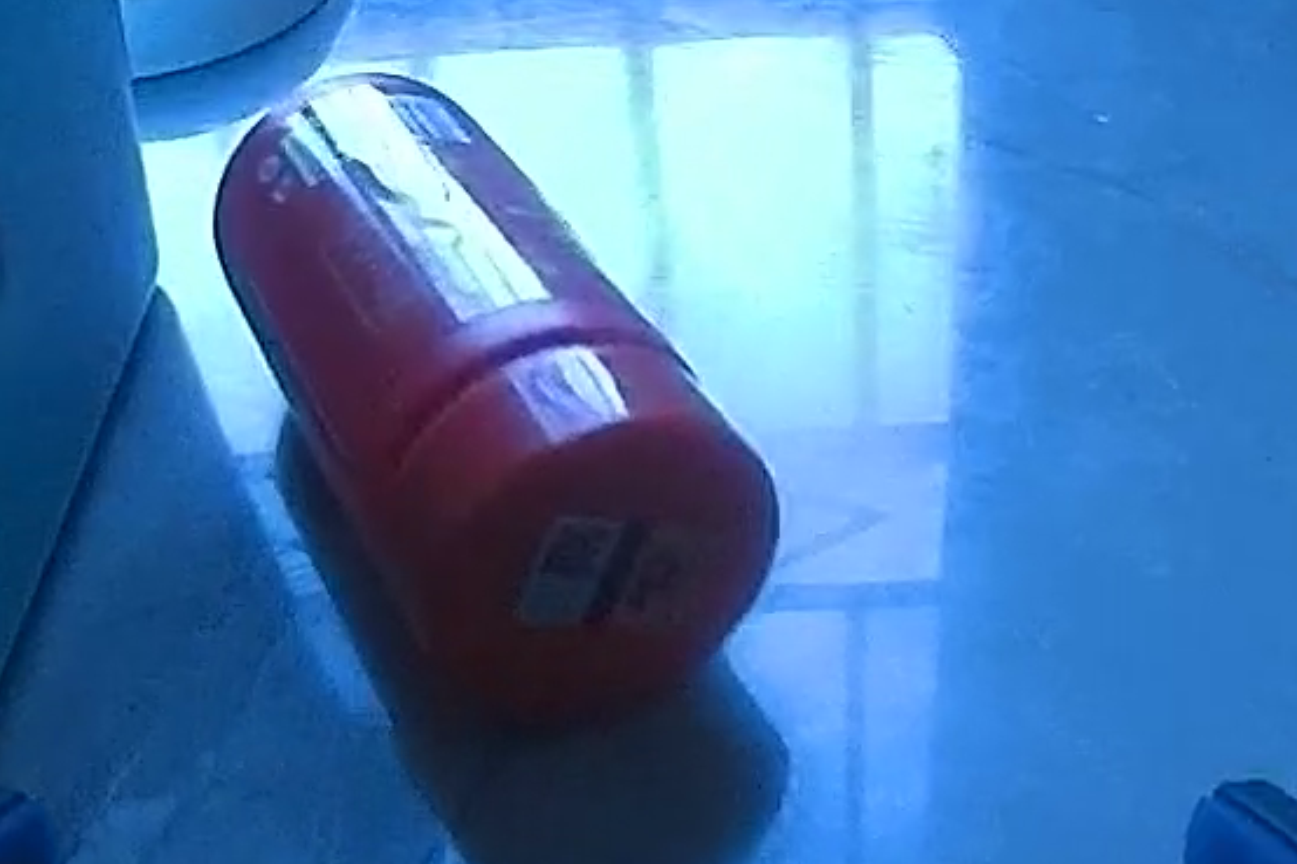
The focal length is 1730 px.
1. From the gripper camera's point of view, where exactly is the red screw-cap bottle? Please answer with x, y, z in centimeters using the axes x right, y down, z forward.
[-1.6, 0.5, 20.7]
